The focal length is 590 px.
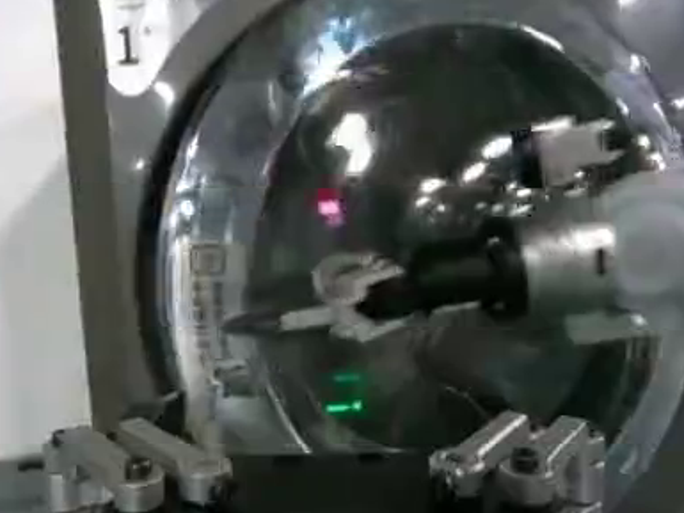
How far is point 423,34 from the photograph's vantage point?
0.573m

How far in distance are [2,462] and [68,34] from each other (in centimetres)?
105.5

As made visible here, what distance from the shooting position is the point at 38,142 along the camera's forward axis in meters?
1.237

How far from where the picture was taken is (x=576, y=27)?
0.611m

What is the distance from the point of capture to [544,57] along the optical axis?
603 millimetres

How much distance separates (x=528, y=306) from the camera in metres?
0.407

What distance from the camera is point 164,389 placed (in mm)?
515

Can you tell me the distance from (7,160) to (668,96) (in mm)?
1212

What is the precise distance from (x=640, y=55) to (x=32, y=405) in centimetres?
126.9

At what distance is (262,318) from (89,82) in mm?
259

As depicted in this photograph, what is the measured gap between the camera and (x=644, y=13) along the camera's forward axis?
0.654 meters

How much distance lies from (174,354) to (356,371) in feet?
0.557

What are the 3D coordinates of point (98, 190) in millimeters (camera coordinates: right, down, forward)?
(-217, -58, 505)

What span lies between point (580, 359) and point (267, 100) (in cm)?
40.7

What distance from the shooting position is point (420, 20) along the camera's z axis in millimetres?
568

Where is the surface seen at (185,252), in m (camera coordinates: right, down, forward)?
(-0.141, -0.003, 0.516)

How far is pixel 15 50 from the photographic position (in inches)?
48.03

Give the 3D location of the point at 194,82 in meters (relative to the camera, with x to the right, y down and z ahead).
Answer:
(-0.131, -0.154, 0.511)
